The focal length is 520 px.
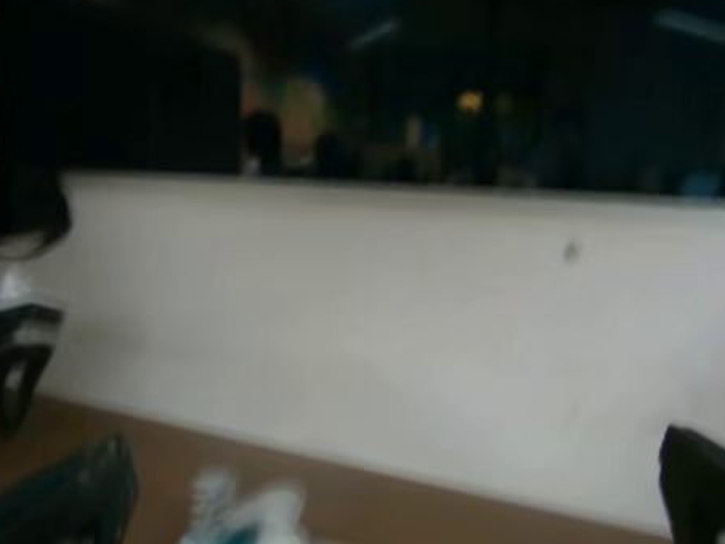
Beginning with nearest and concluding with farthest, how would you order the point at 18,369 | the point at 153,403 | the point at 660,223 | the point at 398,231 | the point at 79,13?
the point at 18,369 < the point at 660,223 < the point at 398,231 < the point at 79,13 < the point at 153,403

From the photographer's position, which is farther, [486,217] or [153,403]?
[153,403]

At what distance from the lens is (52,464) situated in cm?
70.9

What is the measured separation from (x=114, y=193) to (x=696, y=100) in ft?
2.588

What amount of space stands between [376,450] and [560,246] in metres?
0.376

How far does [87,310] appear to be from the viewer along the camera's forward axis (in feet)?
2.875

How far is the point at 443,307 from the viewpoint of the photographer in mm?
663

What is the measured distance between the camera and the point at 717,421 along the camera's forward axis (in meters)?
0.573

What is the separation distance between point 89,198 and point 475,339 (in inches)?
24.98

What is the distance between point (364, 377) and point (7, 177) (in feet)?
1.529

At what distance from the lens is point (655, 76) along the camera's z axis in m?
0.533

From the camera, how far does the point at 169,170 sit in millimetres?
763

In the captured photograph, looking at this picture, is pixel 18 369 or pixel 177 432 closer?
pixel 18 369

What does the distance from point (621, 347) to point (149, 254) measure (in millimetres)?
675

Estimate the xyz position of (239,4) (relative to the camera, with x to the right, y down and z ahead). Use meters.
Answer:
(-0.160, -0.351, 0.683)

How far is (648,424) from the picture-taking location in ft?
1.968

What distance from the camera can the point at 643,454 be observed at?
608mm

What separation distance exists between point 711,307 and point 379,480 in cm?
45.8

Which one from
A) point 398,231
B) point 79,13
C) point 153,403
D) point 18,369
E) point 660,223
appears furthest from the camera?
point 153,403

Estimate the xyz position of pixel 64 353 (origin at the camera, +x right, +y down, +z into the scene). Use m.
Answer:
(-0.510, 0.141, 0.913)

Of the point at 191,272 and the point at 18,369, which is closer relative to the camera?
the point at 18,369

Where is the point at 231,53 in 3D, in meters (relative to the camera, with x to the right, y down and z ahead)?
(-0.174, -0.292, 0.699)

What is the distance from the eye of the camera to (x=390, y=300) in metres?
0.688
